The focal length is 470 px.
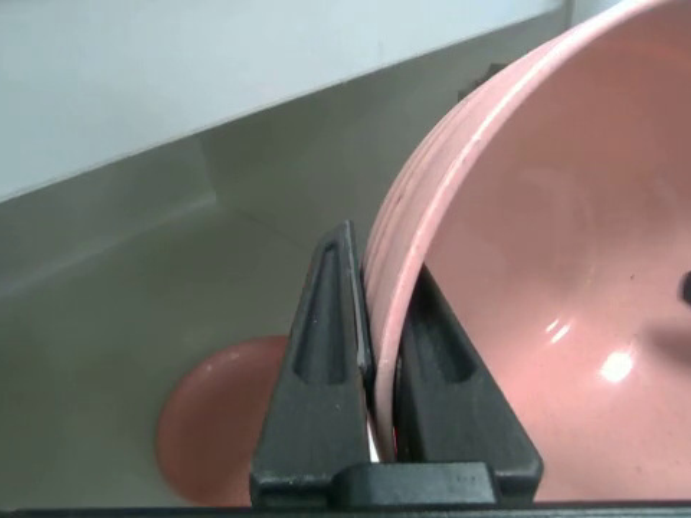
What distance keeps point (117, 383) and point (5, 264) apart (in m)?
0.27

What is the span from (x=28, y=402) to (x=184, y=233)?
0.28 metres

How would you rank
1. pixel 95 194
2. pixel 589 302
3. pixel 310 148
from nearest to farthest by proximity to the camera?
pixel 589 302
pixel 310 148
pixel 95 194

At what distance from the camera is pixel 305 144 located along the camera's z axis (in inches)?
18.84

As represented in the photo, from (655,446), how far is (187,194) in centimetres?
63.9

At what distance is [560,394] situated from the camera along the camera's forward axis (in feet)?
0.50

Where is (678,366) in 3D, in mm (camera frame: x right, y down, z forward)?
(103, 33, 147)

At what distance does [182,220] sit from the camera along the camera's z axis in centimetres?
64.0

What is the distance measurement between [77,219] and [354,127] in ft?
1.35

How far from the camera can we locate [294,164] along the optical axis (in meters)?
0.51

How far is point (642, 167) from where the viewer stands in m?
0.14

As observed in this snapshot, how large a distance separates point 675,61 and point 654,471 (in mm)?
115

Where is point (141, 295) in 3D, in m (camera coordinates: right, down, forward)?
(-0.224, 0.040, 0.511)

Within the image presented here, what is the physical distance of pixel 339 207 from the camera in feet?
1.58

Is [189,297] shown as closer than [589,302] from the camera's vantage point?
No

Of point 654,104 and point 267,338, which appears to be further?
point 267,338

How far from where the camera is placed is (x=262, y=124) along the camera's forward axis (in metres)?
0.53

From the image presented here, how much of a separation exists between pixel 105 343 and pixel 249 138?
27.7 centimetres

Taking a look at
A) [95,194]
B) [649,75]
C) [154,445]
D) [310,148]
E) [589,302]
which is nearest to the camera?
[649,75]

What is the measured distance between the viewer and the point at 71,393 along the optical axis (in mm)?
400

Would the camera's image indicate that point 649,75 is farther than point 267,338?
No

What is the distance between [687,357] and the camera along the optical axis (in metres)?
0.15

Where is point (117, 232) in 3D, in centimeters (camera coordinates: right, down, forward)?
(-30.5, -3.6, 61.9)
